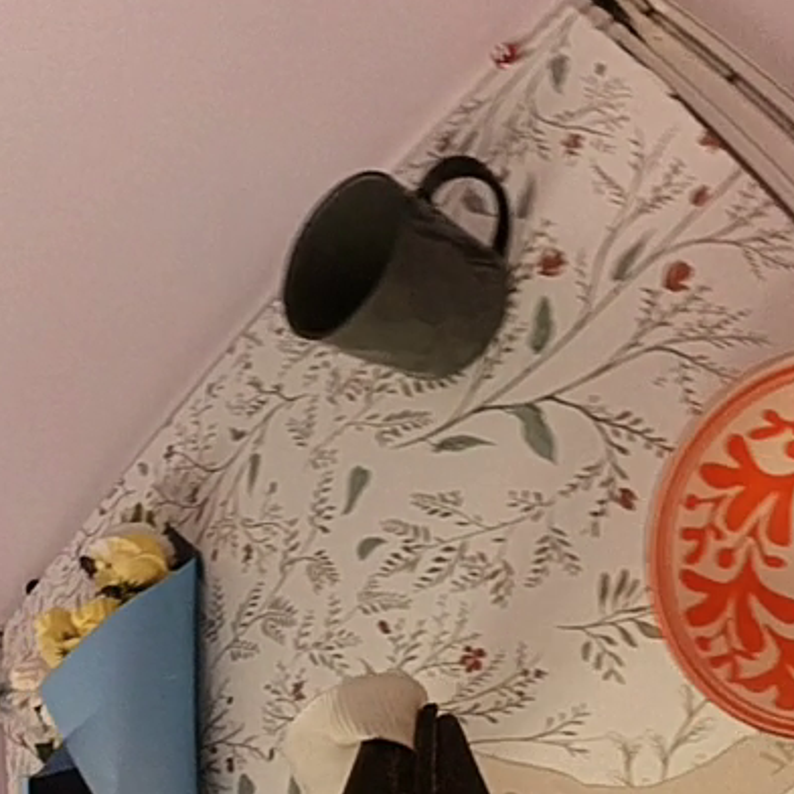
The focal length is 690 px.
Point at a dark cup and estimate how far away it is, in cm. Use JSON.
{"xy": [391, 286], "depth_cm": 30.2}
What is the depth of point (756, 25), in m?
0.261
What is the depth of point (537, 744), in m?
0.272
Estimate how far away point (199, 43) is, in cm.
39.2
